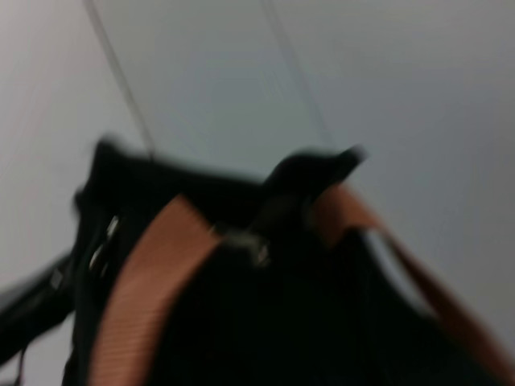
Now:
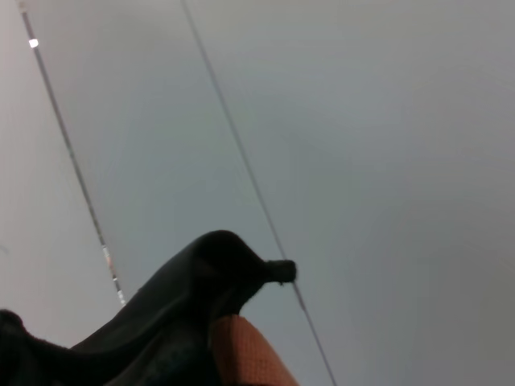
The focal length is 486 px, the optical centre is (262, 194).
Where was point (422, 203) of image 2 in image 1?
[494, 128]
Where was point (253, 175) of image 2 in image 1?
[299, 101]
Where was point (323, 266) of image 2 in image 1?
[376, 199]
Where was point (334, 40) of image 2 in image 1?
out of view
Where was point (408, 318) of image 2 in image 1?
[471, 256]
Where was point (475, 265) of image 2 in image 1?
out of view
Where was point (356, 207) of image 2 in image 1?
[415, 134]
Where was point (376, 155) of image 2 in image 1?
[442, 73]
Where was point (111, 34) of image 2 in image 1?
out of view
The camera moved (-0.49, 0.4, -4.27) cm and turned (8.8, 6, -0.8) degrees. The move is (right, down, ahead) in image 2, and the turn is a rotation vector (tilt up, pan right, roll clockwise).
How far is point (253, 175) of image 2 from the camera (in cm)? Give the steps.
In image 1: (299, 101)
Lens distortion: small
Without the rotation = (299, 101) rotated by (-8.8, -6, 0.8) degrees = (248, 177)
Shift in x = 248 − 253 = -5 px, too small to triangulate
Depth by eye ≈ 63.1 cm
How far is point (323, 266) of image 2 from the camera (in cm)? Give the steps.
In image 1: (376, 199)
Lens distortion: small
Without the rotation = (376, 199) rotated by (-8.8, -6, 0.8) degrees = (324, 275)
Shift in y = 275 − 266 = 9 px, too small to triangulate
Depth by eye ≈ 58.3 cm
